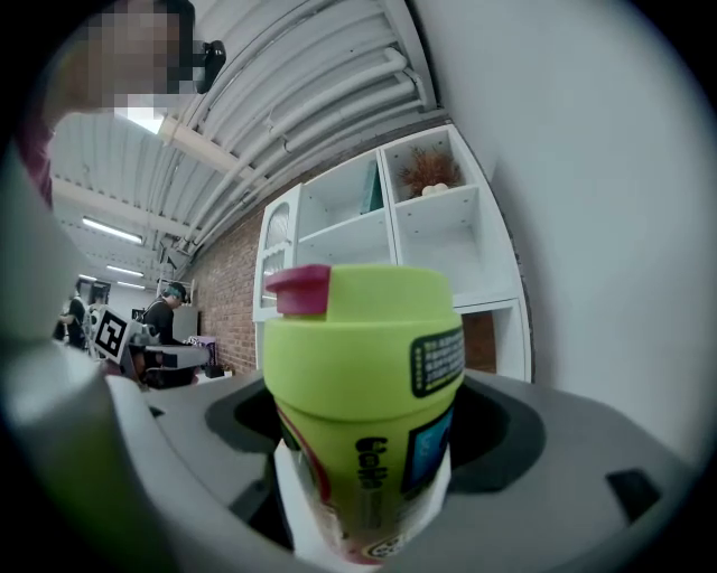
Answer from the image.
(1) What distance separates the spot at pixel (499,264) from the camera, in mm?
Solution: 382 millimeters
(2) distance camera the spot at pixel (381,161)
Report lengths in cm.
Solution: 55.5 centimeters
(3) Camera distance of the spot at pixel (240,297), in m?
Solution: 1.440 meters
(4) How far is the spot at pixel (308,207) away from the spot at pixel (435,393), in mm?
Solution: 883 millimeters
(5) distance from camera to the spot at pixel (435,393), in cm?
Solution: 5.4 centimeters
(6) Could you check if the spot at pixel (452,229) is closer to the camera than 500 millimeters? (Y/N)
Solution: N
